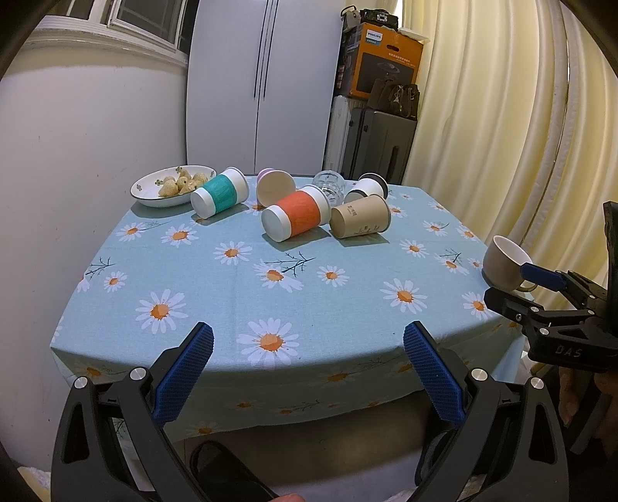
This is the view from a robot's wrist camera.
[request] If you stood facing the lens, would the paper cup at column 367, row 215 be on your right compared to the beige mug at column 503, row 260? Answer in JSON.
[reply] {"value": "yes"}
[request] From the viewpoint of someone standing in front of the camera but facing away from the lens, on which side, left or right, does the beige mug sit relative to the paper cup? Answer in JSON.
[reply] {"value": "right"}
